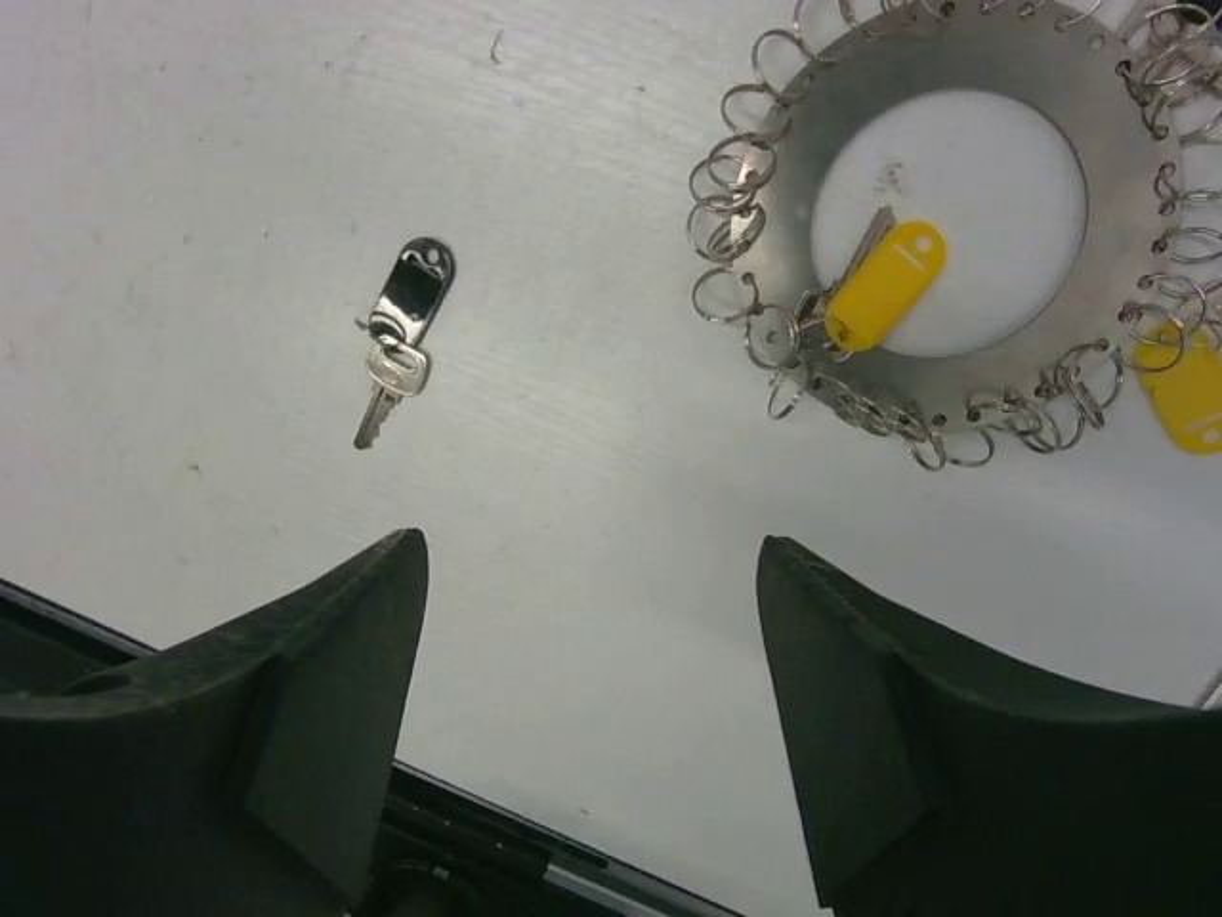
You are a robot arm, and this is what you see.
A gripper closing on the yellow key seen at x=892, y=277 needs an opening of about 22 mm.
At its longest, the yellow key seen at x=892, y=277 measures roughly 50 mm.
The depth of the yellow key seen at x=892, y=277 is 254 mm.
